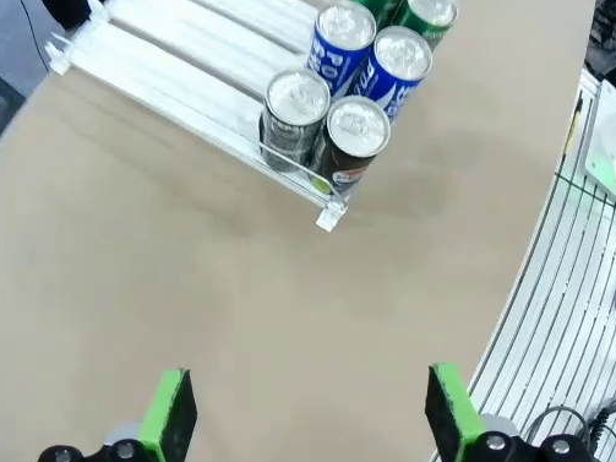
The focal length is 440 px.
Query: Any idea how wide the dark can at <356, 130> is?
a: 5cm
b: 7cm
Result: a
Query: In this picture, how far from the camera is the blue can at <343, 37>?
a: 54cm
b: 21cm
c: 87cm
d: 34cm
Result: d
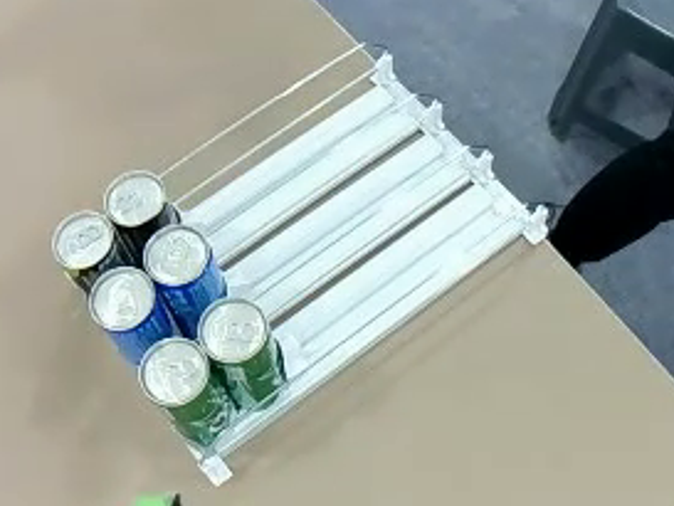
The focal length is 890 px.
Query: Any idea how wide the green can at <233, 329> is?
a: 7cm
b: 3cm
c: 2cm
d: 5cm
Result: d
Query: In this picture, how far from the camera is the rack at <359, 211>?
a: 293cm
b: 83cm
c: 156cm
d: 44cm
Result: b
